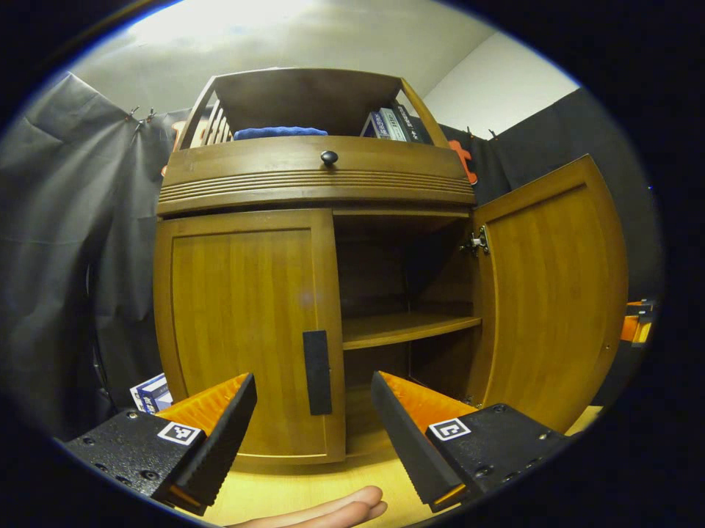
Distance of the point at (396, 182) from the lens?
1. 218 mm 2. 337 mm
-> 2
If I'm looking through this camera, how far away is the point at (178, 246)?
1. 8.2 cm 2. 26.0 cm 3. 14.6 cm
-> 2
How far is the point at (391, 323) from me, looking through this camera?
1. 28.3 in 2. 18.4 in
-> 2
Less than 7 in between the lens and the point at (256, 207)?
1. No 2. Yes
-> 1
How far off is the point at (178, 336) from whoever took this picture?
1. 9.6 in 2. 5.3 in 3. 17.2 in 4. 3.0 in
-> 1
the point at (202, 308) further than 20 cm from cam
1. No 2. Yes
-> 2
